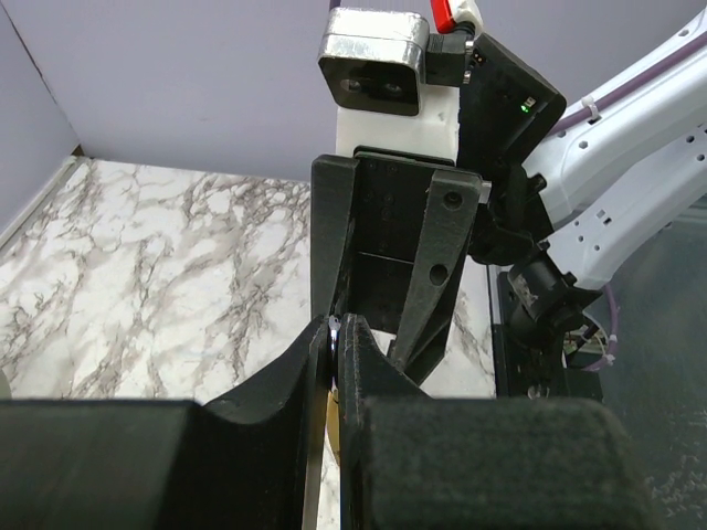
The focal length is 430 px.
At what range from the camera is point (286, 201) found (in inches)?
28.33

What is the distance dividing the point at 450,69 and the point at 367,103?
38 millimetres

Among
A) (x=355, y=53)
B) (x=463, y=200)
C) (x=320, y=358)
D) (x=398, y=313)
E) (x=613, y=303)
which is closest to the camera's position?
(x=320, y=358)

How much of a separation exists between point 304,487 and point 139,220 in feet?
2.33

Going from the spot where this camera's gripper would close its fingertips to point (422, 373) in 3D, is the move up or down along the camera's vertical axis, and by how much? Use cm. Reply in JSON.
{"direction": "down", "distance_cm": 3.4}

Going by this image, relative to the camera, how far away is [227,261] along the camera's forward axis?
63.5cm

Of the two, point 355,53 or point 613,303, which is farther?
point 613,303

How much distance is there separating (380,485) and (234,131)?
788mm

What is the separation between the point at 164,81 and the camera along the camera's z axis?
2.258ft

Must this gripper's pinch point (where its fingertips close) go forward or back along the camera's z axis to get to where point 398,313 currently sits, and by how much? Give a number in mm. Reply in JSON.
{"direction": "forward", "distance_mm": 90}

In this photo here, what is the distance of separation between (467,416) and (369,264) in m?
0.20

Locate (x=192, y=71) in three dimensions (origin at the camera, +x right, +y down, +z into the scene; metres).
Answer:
(-0.257, -0.311, 0.669)

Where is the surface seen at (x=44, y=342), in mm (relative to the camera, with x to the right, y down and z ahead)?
(-394, 91, 539)

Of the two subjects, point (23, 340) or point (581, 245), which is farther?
point (23, 340)

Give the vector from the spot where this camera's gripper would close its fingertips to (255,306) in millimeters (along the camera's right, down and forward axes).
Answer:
(-131, 30, 438)

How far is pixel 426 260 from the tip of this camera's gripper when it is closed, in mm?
62

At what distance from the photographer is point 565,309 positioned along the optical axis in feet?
1.51

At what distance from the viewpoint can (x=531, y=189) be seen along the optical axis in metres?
0.31

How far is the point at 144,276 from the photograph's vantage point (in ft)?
2.00

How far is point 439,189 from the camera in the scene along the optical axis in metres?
0.19

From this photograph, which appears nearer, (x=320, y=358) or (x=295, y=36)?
(x=320, y=358)

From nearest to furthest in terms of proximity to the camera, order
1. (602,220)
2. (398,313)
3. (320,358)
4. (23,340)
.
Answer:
1. (320,358)
2. (398,313)
3. (602,220)
4. (23,340)

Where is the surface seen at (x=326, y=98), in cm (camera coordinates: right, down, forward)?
(-4.9, -27.0, 67.8)

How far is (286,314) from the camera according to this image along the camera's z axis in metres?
0.58

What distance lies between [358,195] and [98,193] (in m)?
0.67

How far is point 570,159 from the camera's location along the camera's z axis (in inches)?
12.19

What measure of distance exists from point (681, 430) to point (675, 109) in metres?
0.39
